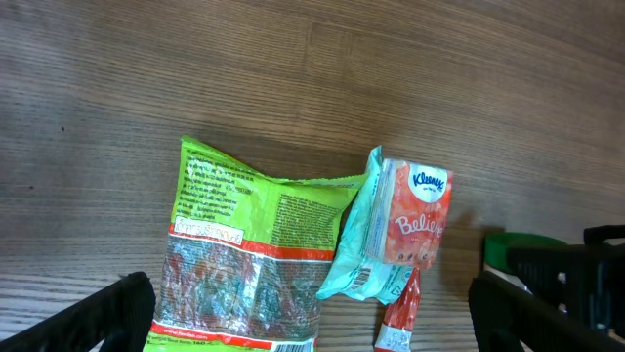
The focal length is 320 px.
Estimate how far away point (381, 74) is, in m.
0.283
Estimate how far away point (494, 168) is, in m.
0.321
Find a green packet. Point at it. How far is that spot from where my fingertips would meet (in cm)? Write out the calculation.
Where the fingertips would meet: at (310, 289), depth ≈ 9.5 cm
Green packet: at (255, 221), depth ≈ 23.0 cm
Forward = object depth - fingertip depth = 23.0 - 9.5 = 13.5 cm
Right of the fingertips ≈ -4.1 cm
Down from the fingertips ≈ -0.1 cm
Distance = √(forward² + right² + down²) = √(13.5² + (-4.1)² + (-0.1)²) = 14.1 cm
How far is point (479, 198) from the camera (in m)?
0.317
